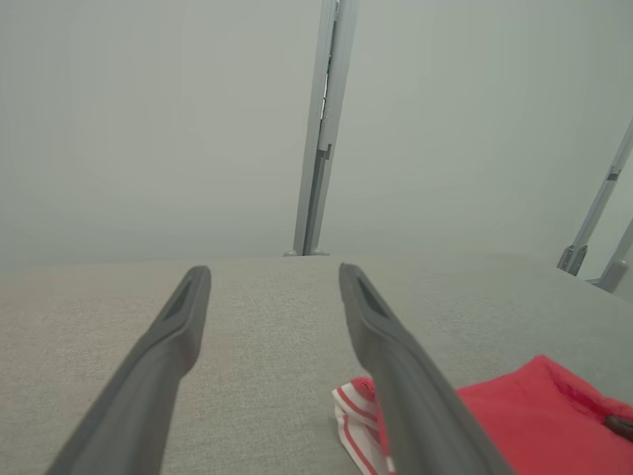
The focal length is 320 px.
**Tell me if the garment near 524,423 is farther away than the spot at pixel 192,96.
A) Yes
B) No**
B) No

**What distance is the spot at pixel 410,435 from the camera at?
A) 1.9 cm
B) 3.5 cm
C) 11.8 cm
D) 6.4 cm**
D) 6.4 cm

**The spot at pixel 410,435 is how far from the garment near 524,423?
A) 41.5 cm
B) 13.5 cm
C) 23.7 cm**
C) 23.7 cm

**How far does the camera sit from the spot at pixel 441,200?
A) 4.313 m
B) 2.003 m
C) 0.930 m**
C) 0.930 m

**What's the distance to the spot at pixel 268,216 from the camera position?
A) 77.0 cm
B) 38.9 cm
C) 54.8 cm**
A) 77.0 cm

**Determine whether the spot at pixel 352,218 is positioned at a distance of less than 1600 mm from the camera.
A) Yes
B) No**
A) Yes

